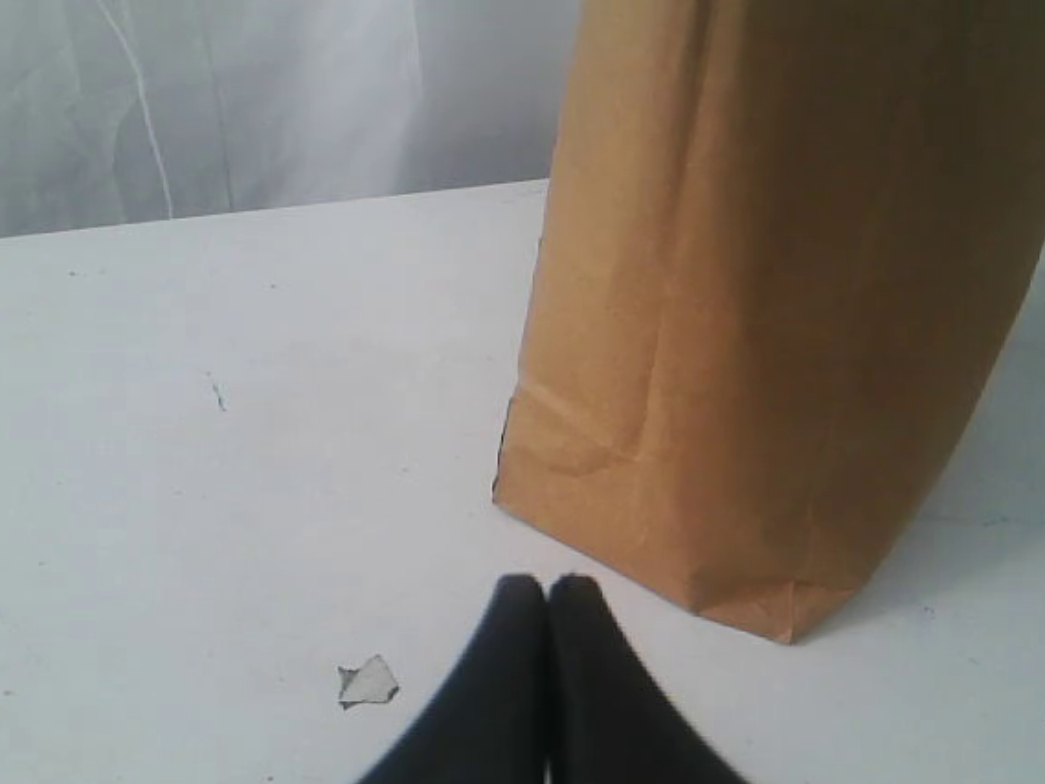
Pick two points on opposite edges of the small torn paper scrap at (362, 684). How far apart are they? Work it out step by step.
Physical span ~ 1.8 cm
Endpoints: (340, 692), (392, 676)
Apparent span = sqrt((392 - 340)**2 + (692 - 676)**2) = 54 px
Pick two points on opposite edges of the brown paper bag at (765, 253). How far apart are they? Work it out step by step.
Physical span ~ 15.6 cm
Endpoints: (552, 175), (1002, 340)
Apparent span = sqrt((1002 - 552)**2 + (340 - 175)**2) = 479 px
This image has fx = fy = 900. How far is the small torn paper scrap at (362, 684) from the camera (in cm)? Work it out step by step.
Depth = focal length * physical span / apparent span = 900 * 1.8 / 54 = 30.0 cm
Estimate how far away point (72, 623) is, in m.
0.332
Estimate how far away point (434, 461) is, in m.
0.430
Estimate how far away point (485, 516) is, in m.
0.395
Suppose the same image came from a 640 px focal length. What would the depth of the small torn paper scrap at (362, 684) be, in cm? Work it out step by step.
Depth = focal length * physical span / apparent span = 640 * 1.8 / 54 = 21.3 cm
